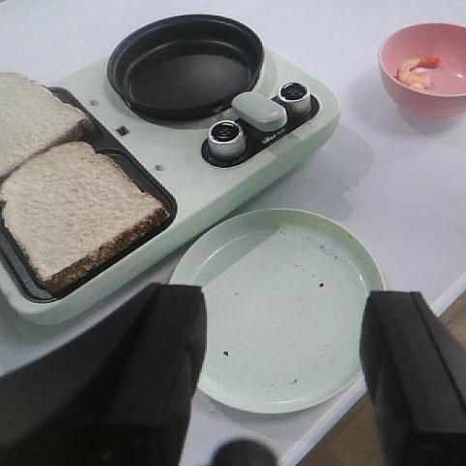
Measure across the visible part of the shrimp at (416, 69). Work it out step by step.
Physical size ~ 3.6 cm
Edges: (402, 63), (430, 75)
Size in pixels = sqrt((430 - 402)**2 + (75 - 63)**2) = 30 px
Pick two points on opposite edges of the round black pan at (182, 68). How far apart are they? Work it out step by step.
Physical size ~ 16.3 cm
Edges: (107, 70), (262, 64)
Size in pixels = sqrt((262 - 107)**2 + (70 - 64)**2) = 155 px
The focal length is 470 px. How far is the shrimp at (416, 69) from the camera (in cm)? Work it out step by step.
Distance from the camera = focal length * physical size / size in pixels = 470 * 3.6 / 30 = 56.4 cm
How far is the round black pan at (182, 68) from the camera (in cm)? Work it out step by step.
Distance from the camera = focal length * physical size / size in pixels = 470 * 16.3 / 155 = 49.4 cm
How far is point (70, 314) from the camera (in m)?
0.379
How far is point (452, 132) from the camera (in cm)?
53.6
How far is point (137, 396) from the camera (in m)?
0.077
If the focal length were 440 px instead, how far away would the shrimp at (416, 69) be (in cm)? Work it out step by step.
Distance from the camera = focal length * physical size / size in pixels = 440 * 3.6 / 30 = 52.8 cm
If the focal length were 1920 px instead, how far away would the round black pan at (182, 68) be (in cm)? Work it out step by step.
Distance from the camera = focal length * physical size / size in pixels = 1920 * 16.3 / 155 = 201.9 cm
